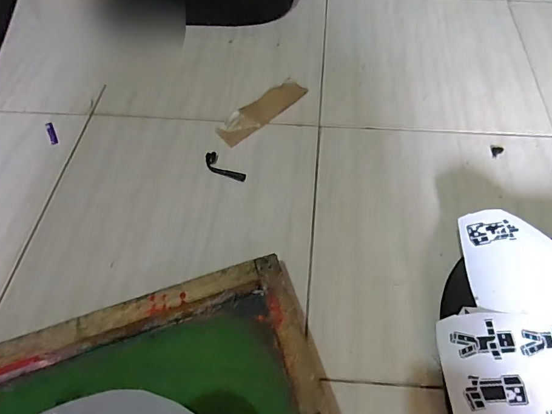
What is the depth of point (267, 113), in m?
0.697
